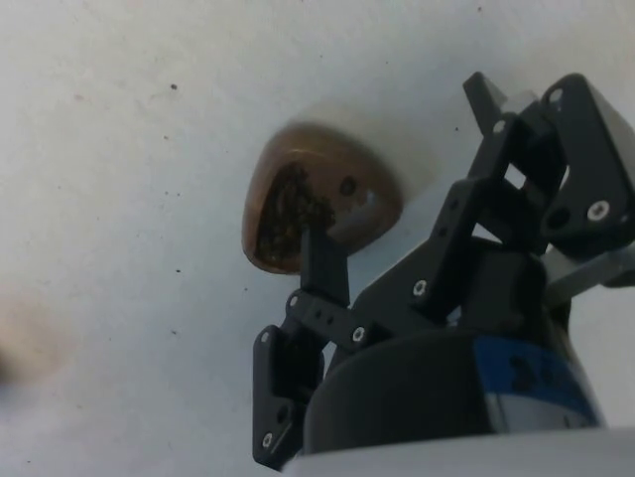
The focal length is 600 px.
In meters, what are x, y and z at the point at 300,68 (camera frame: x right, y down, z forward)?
(-0.009, -0.083, 0.277)

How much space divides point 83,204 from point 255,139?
10.8cm

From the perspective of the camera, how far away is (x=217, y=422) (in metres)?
0.487

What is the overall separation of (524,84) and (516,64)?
0.45 inches

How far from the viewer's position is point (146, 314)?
15.68 inches

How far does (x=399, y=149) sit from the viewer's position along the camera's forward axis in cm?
30.4

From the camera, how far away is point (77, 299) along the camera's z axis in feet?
1.281

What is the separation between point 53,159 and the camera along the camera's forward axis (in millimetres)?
317

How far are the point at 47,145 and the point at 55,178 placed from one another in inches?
0.81

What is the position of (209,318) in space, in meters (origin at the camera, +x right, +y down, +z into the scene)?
(-0.072, 0.046, 0.399)

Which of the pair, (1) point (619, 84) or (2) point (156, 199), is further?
(2) point (156, 199)

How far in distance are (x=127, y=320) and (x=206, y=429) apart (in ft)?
0.460

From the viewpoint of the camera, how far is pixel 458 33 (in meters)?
0.264

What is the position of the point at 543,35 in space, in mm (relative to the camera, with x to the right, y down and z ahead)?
(97, -92, 263)

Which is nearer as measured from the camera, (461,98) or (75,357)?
(461,98)

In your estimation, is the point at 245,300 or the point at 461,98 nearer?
the point at 461,98

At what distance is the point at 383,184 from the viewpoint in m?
0.311

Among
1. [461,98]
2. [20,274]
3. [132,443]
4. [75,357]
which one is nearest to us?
[461,98]

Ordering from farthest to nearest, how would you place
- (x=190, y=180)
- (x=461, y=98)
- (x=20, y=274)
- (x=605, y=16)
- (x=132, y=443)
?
(x=132, y=443) → (x=20, y=274) → (x=190, y=180) → (x=461, y=98) → (x=605, y=16)

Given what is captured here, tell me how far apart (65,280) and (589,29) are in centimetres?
31.9

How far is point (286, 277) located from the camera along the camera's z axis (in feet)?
1.216

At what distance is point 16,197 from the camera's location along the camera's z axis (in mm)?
335

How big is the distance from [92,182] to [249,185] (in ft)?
0.287
